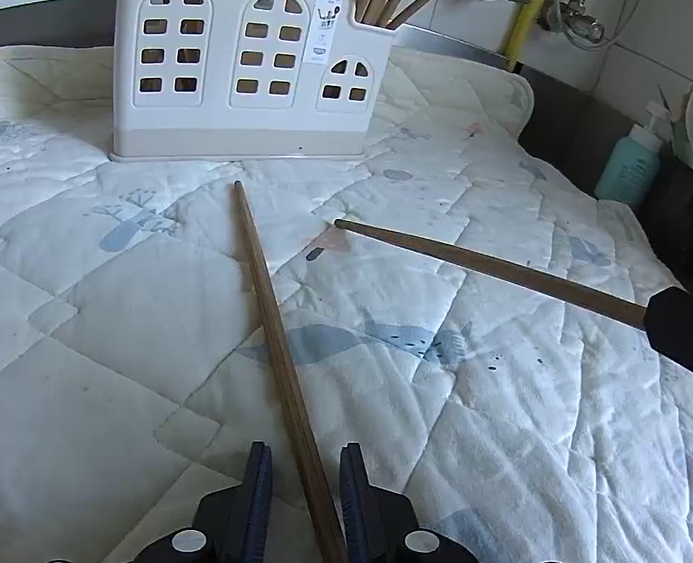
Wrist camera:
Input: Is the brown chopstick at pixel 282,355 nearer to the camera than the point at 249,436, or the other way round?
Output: Of the point at 249,436 and the brown chopstick at pixel 282,355, the camera is closer to the point at 249,436.
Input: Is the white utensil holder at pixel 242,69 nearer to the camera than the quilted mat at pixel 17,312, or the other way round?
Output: Of the quilted mat at pixel 17,312 and the white utensil holder at pixel 242,69, the camera is closer to the quilted mat.
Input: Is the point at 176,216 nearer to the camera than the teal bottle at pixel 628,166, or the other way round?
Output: Of the teal bottle at pixel 628,166 and the point at 176,216, the camera is closer to the point at 176,216.
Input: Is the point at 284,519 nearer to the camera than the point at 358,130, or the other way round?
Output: Of the point at 358,130 and the point at 284,519, the camera is closer to the point at 284,519.
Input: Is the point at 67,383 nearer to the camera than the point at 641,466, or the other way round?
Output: Of the point at 641,466 and the point at 67,383, the camera is closer to the point at 67,383.
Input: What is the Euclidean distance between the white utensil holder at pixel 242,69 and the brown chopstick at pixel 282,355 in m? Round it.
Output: The white utensil holder at pixel 242,69 and the brown chopstick at pixel 282,355 sit about 0.20 meters from each other.
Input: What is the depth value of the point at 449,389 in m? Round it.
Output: Looking through the camera, the point at 449,389 is about 0.16 meters away.
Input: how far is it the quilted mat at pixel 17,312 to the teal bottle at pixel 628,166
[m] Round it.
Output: Measured point to point, the quilted mat at pixel 17,312 and the teal bottle at pixel 628,166 are 0.61 meters apart.
